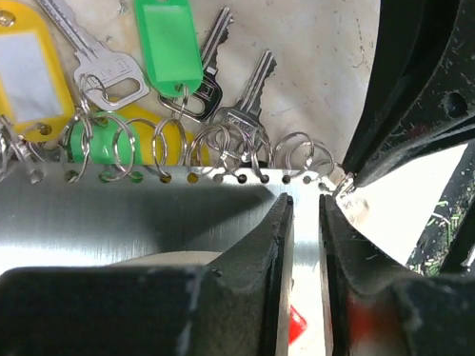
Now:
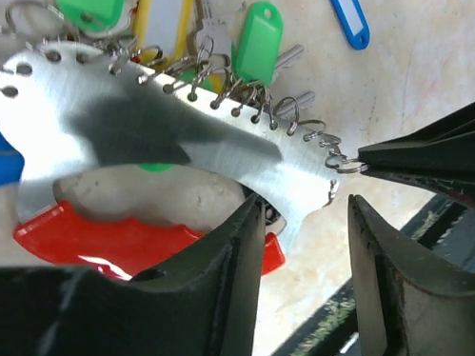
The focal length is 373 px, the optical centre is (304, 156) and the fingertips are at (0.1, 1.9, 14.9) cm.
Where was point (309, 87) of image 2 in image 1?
[261, 51]
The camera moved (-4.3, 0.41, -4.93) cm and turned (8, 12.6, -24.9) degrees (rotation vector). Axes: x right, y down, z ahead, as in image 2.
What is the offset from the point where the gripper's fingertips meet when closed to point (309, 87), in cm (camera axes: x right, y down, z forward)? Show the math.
Same point in image 1: (261, 51)
Lens distortion: small
With the camera's turn undone = (261, 51) rotated by (-8, -12.6, 24.9) degrees = (218, 75)
Parallax in x = 218 − 309 = -91 px
Pixels from centre = 218 − 304 = -86 px
Depth = (focal length × move right − pixels from centre × move ahead) / parallax = (373 × (-4.3) − (-86) × (-4.93)) / (-91) = (-1603.9 − 423.98) / (-91) = -2027.88 / (-91) = 22.3 cm
Right of the camera = (x − centre x) × depth / focal length = (309 − 304) × 22.3 / 373 = 0.3 cm
Down from the camera = (y − centre y) × depth / focal length = (87 − 156) × 22.3 / 373 = -4.1 cm
From the fingertips = (right, down, depth) − fingertips = (0.3, -4.1, 22.3) − (0.1, 1.9, 14.9) = (0.2, -6.0, 7.4) cm
Would the fingertips close on that exact spot? no
